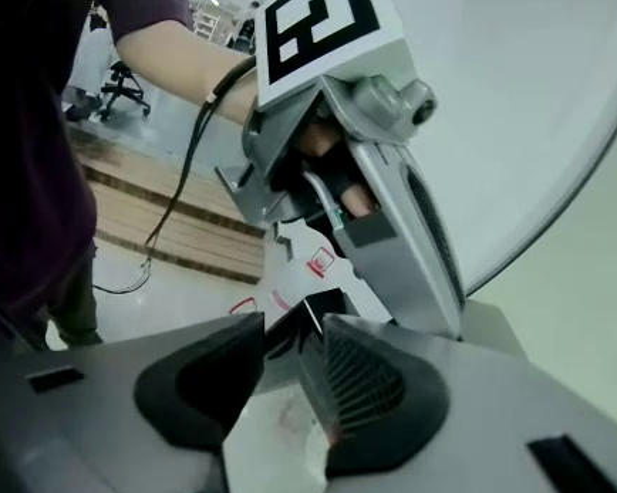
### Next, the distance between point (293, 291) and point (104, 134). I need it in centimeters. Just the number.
183.6

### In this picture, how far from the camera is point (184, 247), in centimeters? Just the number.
116.2

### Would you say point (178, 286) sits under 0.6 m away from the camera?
No

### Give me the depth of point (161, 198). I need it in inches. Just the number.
46.8

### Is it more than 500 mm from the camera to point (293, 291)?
Yes

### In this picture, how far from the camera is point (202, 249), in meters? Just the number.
1.228

